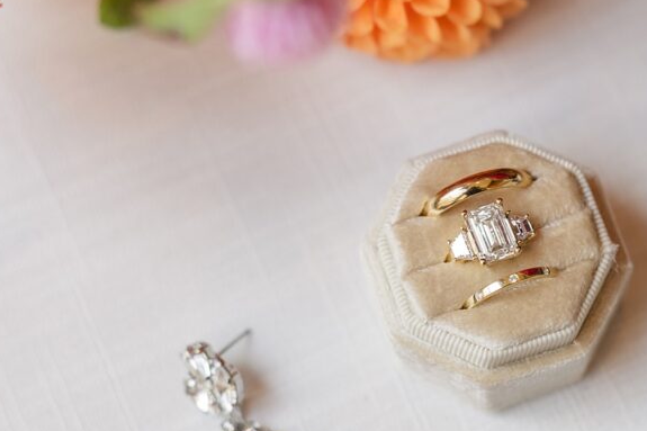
1. The thin gold ring seen at [475, 188] to the surface at [357, 93], how far?
~5 centimeters
2. If you measured straight from the cream velvet ring box seen at [519, 315] to the surface at [638, 234] with a ruler, what would you get?
~5 centimeters
3. What's the depth to the cream velvet ring box seen at [519, 315]?
~30 centimeters
4. From the camera, how far is the thin gold ring seen at [475, 188]?
~30 centimeters
5. Range to the surface at [170, 115]?
~34 centimeters
